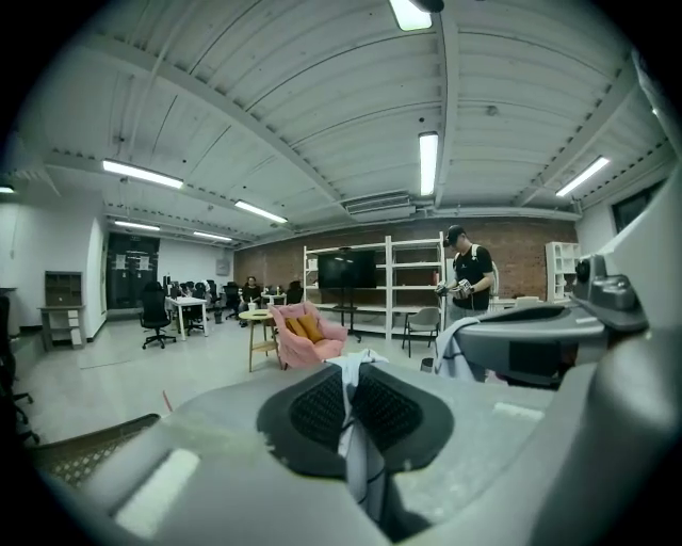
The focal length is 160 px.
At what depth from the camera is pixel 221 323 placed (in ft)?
11.88

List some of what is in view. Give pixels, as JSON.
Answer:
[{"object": "tablecloth", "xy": [362, 459]}]

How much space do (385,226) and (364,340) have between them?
8.197 feet

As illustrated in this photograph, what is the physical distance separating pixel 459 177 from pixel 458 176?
4.2 cm

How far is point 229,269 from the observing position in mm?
5520

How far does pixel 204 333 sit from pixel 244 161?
3467 mm

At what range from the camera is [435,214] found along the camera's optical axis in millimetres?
2865

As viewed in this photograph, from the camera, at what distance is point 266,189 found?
257.0 centimetres

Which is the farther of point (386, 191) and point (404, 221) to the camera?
point (404, 221)

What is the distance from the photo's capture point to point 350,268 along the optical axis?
310.1 cm

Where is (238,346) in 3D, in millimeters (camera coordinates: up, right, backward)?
(-1210, -1933, -2411)

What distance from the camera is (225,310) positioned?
4.93m

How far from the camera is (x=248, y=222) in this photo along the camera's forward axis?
12.956 feet

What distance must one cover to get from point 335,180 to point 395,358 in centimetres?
297.6

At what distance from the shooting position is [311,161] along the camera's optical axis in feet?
6.50

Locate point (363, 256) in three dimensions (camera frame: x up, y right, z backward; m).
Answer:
(0.404, 0.316, -2.987)

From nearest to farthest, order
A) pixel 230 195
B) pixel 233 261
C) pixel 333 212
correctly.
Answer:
pixel 230 195 < pixel 333 212 < pixel 233 261

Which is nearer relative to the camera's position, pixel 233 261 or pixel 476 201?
pixel 476 201
